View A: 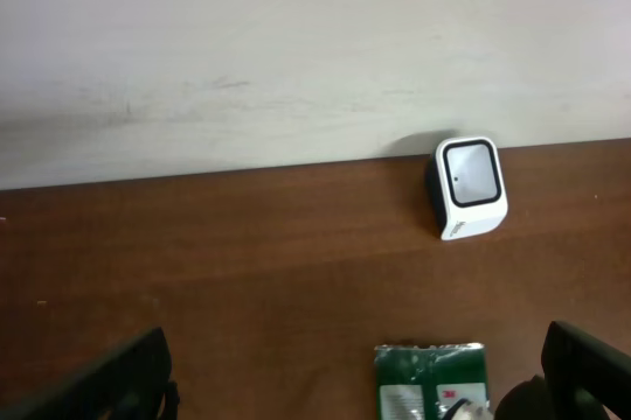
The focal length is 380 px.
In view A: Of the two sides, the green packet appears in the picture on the right.
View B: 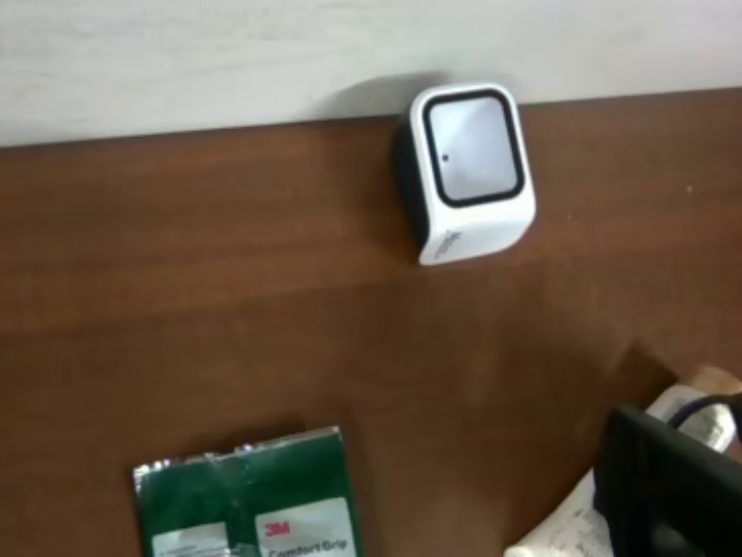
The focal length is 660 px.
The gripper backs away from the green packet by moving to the right.
